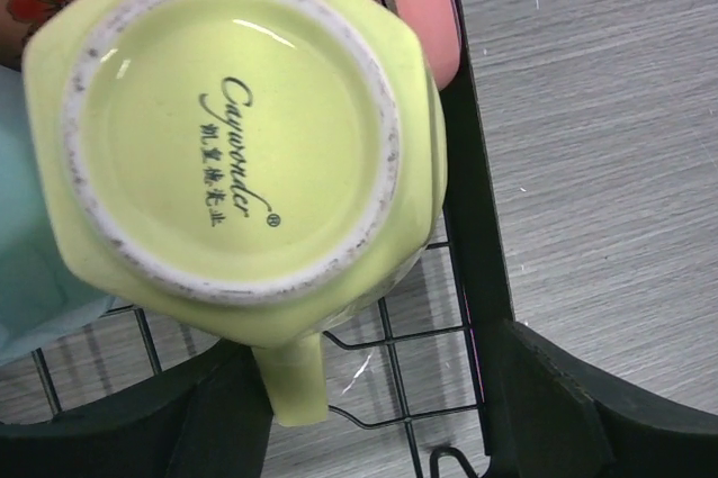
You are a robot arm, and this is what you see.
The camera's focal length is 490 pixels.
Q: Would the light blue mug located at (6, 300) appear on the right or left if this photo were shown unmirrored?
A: Left.
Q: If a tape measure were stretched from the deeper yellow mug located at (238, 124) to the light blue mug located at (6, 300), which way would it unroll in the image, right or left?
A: Left.
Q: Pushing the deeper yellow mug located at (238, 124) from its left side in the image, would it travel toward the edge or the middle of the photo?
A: The middle.
